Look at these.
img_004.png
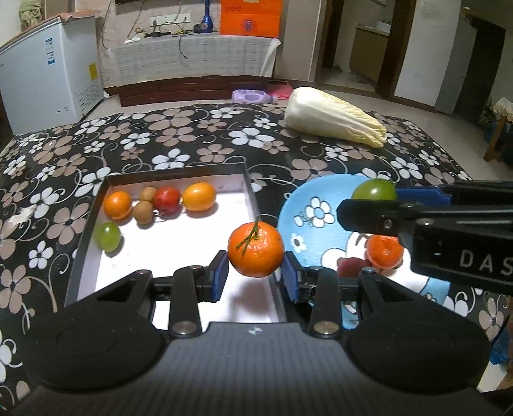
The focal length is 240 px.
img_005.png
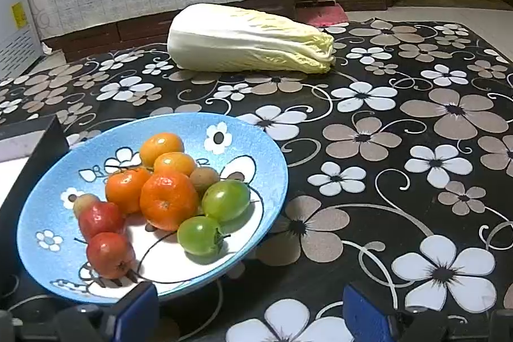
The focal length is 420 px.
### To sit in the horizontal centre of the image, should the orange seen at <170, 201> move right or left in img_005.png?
Right

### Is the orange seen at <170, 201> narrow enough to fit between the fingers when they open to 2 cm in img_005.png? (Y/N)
N

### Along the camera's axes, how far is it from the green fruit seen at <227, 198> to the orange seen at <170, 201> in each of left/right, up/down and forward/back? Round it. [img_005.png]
Left 4 cm, then down 0 cm, then back 0 cm

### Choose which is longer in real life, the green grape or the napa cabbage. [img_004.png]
The napa cabbage

